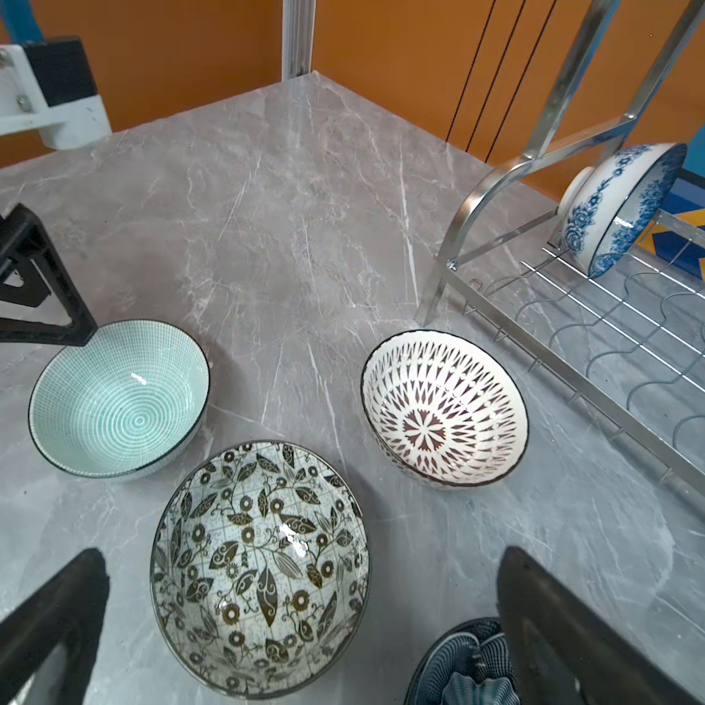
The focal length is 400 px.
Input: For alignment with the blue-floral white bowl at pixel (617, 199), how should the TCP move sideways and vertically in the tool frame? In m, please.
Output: Slide 0.261 meters right and 0.042 meters up.
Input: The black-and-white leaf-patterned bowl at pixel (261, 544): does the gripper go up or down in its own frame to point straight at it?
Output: The gripper should go down.
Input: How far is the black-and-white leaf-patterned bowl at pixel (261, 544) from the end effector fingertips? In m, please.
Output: I estimate 0.184 meters.
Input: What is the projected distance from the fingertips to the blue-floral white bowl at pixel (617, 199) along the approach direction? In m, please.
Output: About 0.285 meters along the axis.
